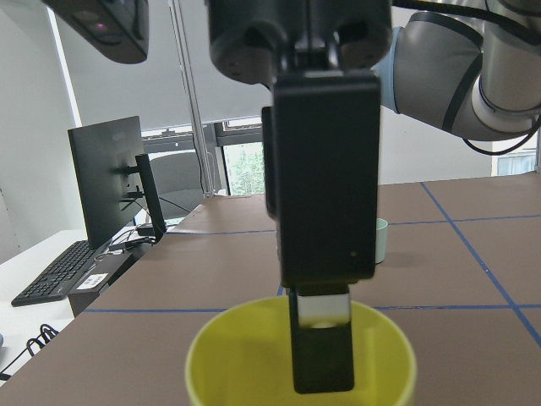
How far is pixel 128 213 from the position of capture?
1.253 meters

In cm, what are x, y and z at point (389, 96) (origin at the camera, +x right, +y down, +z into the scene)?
(13.4, -12.3, 44.3)

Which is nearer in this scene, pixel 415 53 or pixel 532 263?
pixel 415 53

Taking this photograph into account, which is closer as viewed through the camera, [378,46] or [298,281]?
[298,281]

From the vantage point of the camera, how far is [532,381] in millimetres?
491

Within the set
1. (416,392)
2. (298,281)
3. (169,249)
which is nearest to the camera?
(298,281)

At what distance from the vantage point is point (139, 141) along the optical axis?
56.66 inches

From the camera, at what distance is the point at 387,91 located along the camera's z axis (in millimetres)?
441

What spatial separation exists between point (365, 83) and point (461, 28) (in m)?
0.347

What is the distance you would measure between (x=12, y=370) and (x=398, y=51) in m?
0.866

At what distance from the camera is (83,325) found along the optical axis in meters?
0.746

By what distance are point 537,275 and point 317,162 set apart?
796 mm

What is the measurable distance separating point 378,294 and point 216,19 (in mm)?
665

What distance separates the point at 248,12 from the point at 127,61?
94 millimetres

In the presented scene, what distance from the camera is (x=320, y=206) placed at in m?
0.113

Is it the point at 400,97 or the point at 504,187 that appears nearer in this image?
the point at 400,97

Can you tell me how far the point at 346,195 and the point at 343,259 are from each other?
0.82 inches

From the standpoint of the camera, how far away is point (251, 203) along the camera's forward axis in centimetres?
138.5

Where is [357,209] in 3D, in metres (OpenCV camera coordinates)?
(0.025, 0.001, 0.113)

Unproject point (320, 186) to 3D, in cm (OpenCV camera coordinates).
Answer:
(1.4, -0.5, 11.1)

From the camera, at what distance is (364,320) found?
0.235 m

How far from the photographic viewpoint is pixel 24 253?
1474 mm

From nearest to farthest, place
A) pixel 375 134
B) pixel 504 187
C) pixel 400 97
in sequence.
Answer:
pixel 375 134 < pixel 400 97 < pixel 504 187
